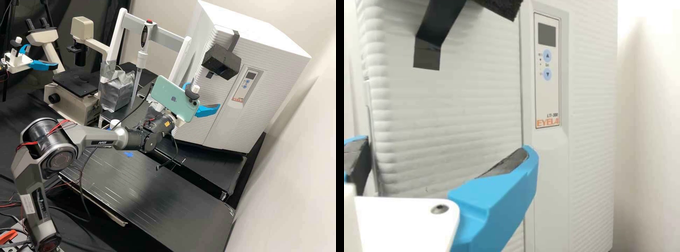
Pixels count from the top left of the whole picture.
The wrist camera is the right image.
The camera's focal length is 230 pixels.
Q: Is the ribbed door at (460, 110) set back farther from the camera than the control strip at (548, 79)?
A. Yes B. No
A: B
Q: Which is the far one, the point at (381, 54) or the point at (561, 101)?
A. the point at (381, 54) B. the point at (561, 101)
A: B
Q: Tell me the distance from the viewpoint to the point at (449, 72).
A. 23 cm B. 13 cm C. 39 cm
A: B
